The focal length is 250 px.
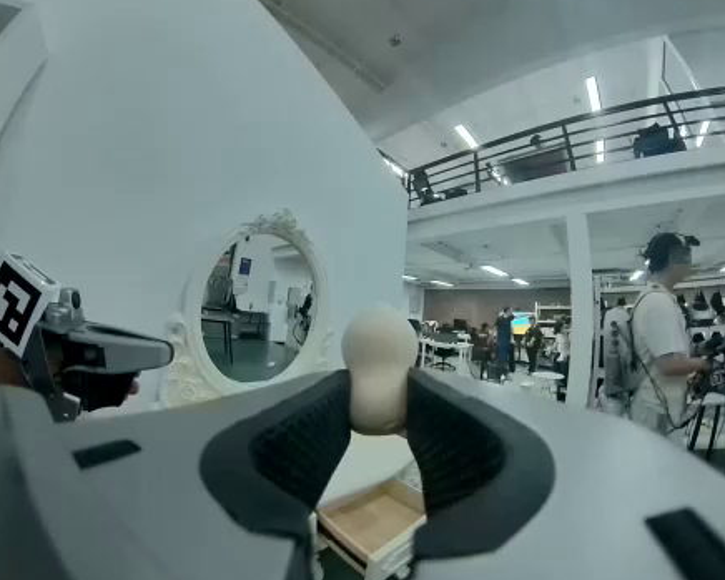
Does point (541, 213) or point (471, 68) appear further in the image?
point (471, 68)

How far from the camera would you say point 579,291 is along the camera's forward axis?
2.022 meters

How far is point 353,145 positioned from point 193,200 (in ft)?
2.753

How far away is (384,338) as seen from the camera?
11.2 cm

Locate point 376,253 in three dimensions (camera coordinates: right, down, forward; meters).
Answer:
(0.075, -0.194, 1.325)

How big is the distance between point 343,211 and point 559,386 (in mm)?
3750

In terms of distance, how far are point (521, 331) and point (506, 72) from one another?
515.5 cm

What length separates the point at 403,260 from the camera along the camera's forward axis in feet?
4.926

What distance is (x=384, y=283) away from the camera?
1383 mm

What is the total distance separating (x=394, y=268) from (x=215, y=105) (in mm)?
1179

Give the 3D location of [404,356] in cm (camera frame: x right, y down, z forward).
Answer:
(1.9, 3.0, 11.2)

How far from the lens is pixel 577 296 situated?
2032 mm

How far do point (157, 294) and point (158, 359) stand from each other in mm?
618

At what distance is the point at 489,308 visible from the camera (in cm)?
571.8

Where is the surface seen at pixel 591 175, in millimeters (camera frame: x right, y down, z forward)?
(2406, -1127, 1858)

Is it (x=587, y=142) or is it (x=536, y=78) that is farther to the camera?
(x=536, y=78)

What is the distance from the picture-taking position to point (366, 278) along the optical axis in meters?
1.279

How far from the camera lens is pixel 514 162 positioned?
2701mm

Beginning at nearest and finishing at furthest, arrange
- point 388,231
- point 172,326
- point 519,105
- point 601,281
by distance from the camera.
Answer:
point 172,326 → point 388,231 → point 601,281 → point 519,105

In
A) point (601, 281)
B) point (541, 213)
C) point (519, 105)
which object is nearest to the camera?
point (601, 281)

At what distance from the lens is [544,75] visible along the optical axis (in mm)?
2659

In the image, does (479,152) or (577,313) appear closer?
(577,313)

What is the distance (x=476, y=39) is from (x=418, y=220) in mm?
3096
